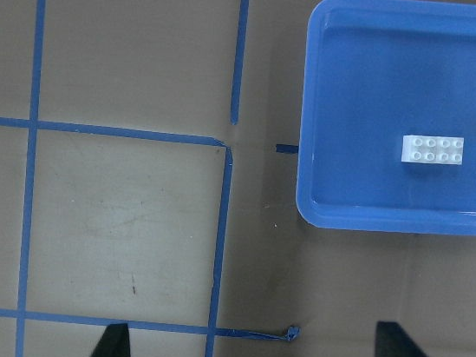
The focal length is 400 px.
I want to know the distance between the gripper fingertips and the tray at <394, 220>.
About 373 millimetres.

